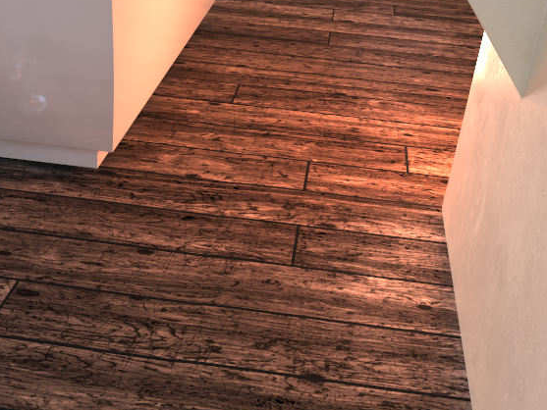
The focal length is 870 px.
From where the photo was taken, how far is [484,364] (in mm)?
1667

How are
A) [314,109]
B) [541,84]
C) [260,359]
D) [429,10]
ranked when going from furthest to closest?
1. [429,10]
2. [314,109]
3. [260,359]
4. [541,84]

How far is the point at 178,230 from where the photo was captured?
87.5 inches

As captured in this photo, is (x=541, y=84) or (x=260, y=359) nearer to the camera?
(x=541, y=84)

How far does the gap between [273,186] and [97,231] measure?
556 mm

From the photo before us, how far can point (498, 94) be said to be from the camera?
6.20ft

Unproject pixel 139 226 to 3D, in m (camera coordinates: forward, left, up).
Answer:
(2.23, 0.34, -0.05)

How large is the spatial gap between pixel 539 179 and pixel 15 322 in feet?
3.58

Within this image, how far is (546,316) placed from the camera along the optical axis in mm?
1306

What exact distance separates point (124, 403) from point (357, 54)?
7.82ft

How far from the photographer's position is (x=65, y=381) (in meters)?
1.68

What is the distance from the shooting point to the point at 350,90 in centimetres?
328

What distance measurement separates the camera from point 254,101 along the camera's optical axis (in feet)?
10.2

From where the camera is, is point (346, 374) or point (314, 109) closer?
point (346, 374)

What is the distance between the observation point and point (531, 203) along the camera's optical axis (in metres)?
1.48

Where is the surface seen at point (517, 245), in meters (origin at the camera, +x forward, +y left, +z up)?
(1.54, -0.42, -0.07)

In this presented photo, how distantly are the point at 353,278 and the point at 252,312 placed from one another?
29 cm

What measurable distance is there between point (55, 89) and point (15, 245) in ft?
1.39

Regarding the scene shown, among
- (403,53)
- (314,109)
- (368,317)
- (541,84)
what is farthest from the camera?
(403,53)

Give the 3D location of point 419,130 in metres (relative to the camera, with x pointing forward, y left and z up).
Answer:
(2.98, -0.50, 0.25)

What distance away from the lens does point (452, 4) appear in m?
4.64

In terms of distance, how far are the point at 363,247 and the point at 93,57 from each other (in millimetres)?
831

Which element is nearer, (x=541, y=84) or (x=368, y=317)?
(x=541, y=84)
